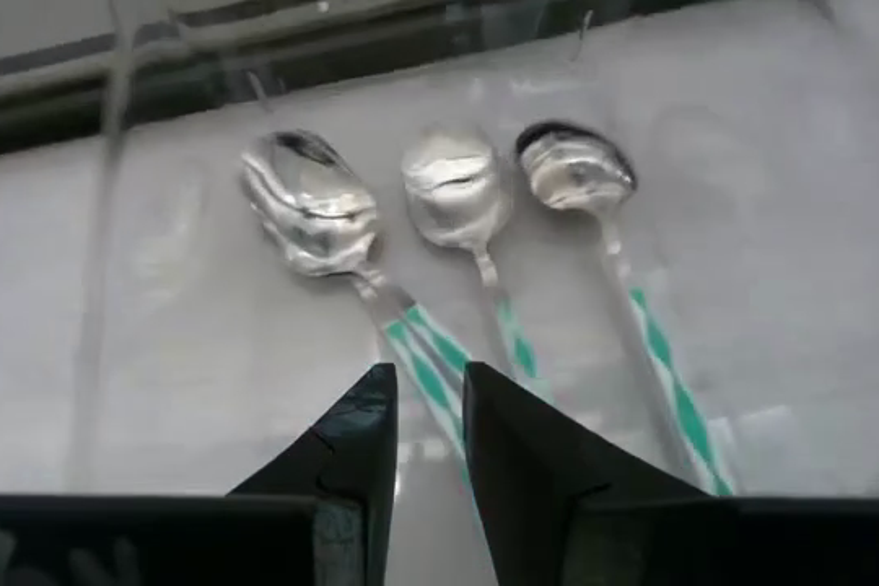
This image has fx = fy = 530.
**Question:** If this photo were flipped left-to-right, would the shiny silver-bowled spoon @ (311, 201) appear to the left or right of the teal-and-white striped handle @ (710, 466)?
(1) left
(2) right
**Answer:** (2) right

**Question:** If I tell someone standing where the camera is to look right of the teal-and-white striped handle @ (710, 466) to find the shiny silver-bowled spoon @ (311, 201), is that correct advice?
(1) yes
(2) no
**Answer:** (2) no

